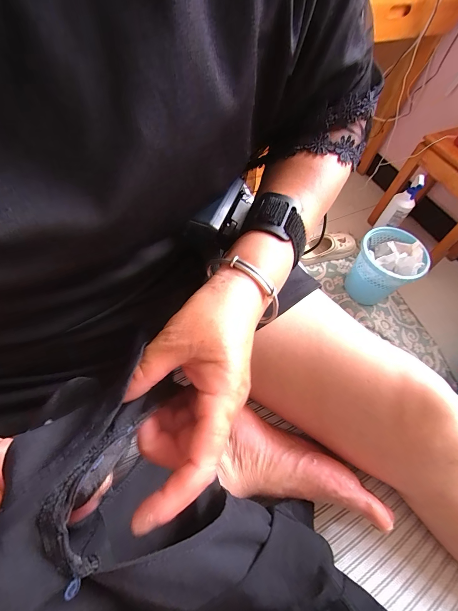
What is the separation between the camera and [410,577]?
30.6 centimetres

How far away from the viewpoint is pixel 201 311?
174 millimetres

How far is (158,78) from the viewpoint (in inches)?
4.44

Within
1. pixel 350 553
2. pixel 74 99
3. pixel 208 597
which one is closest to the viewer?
pixel 74 99

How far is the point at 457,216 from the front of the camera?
3.956 feet

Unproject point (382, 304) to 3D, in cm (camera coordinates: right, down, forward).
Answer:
(61.2, -0.5, 114.2)

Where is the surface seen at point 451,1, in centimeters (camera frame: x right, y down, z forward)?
(86.0, -117.6, 110.6)

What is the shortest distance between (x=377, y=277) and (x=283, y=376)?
77.9cm

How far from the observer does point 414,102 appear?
1454 mm

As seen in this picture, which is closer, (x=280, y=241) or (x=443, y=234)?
(x=280, y=241)

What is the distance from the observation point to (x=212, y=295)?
0.593 ft

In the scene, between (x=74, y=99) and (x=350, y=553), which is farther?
(x=350, y=553)

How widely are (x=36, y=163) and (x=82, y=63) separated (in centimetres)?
4.2

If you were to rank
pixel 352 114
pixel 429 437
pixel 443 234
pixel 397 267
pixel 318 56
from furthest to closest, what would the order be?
pixel 443 234
pixel 397 267
pixel 429 437
pixel 352 114
pixel 318 56

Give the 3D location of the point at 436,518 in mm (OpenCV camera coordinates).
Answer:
(209, 214, 287)

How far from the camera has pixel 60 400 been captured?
20.5 centimetres

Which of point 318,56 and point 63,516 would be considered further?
point 318,56

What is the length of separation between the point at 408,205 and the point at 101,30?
4.069 ft

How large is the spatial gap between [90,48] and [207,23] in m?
0.048

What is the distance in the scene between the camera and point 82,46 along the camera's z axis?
103 millimetres

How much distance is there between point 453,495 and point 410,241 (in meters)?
0.950

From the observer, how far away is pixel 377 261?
105.5 centimetres

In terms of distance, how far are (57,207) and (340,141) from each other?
22.3cm
